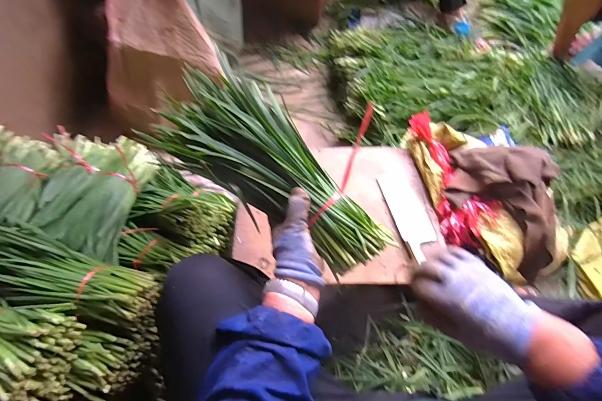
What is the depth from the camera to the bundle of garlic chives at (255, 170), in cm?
44.7
